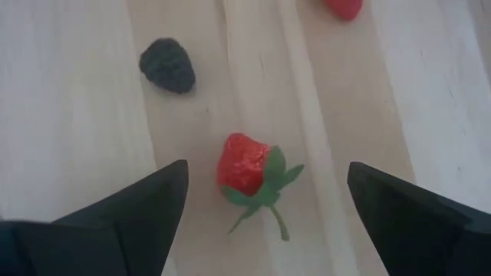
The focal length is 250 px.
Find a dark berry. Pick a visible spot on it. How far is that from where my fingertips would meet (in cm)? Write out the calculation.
Where the fingertips would meet: at (268, 180), depth ≈ 10.9 cm
Dark berry: at (168, 67), depth ≈ 12.5 cm
Forward = object depth - fingertip depth = 12.5 - 10.9 = 1.6 cm
Right of the fingertips ≈ -4.9 cm
Down from the fingertips ≈ -5.4 cm
Total distance = sqrt(forward^2 + right^2 + down^2) = sqrt(1.6^2 + (-4.9)^2 + (-5.4)^2) = 7.5 cm
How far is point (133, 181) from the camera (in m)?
0.128
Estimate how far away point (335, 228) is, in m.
0.142
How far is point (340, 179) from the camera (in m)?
0.145
